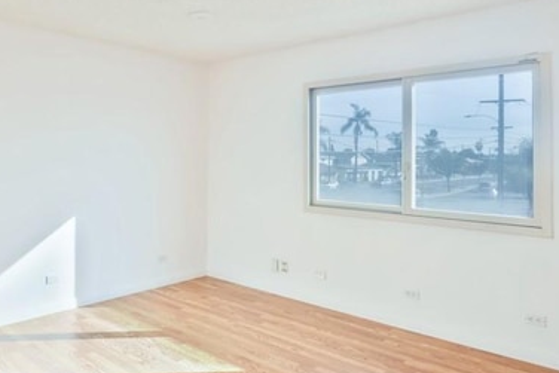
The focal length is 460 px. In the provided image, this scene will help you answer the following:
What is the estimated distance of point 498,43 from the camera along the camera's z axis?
363cm

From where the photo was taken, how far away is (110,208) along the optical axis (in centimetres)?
450

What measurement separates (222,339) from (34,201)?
203 centimetres

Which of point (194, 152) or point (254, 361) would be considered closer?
point (254, 361)

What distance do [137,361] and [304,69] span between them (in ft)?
10.2

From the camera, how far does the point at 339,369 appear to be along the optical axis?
3.24 meters

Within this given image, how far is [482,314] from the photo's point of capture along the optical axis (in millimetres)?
3744

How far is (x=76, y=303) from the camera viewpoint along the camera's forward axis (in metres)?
4.22

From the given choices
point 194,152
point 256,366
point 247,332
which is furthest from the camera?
point 194,152

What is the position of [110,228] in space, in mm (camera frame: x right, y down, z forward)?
(-1715, 423, 4509)

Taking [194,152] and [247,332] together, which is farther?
[194,152]

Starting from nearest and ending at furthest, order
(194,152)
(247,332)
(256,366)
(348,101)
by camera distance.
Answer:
(256,366)
(247,332)
(348,101)
(194,152)

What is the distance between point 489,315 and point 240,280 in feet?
8.32

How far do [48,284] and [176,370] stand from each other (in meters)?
1.72

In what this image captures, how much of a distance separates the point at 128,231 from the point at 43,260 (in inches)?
36.8

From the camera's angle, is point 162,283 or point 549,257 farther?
point 162,283

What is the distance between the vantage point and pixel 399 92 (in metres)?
4.19

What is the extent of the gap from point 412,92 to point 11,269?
3751 mm

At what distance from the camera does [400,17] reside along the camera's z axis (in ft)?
12.5

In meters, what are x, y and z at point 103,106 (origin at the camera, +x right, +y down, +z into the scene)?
(-1.75, -0.79, 4.37)

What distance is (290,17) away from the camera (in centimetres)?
367

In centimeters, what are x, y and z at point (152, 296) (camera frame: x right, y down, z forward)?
(-133, 114, 468)

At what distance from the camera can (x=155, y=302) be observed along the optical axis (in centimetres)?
449
